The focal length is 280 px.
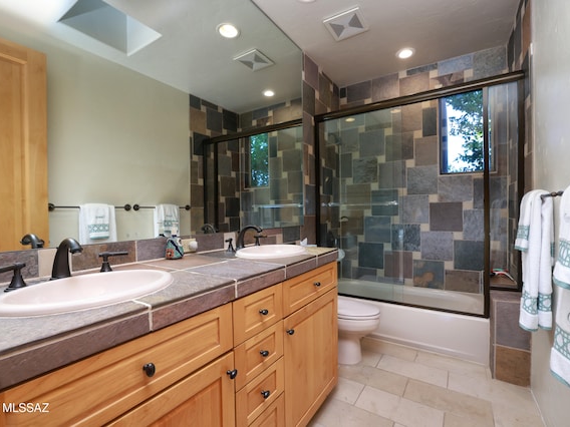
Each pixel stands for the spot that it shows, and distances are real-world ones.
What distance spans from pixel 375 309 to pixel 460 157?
171cm

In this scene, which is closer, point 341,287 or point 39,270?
point 39,270

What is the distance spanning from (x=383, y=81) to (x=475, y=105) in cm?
95

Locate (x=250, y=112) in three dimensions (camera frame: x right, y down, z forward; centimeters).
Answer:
(-24, -71, 193)

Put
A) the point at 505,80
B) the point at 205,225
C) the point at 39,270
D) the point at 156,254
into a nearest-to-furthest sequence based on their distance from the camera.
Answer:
the point at 39,270 → the point at 156,254 → the point at 205,225 → the point at 505,80

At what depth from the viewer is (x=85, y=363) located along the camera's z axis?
0.56 m

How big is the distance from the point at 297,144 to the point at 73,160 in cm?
165

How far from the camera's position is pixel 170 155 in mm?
1466

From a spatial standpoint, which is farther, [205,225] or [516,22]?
[516,22]

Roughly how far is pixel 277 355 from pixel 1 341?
0.89 metres

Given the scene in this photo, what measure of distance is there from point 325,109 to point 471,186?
1587 millimetres

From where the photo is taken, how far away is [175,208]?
148 centimetres

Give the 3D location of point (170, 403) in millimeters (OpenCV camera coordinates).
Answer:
(-300, 497, 718)

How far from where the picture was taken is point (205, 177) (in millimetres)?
1636

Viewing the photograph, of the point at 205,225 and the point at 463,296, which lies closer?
the point at 205,225

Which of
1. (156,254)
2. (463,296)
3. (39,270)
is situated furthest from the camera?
(463,296)

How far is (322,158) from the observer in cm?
272

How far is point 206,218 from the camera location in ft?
5.39

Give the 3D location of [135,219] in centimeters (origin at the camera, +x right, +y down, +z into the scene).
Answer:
(-70, 3, 130)

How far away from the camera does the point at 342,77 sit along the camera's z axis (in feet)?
9.64

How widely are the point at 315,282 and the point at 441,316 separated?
1349 mm

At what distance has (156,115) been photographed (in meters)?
1.38

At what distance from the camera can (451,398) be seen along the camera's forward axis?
5.47ft
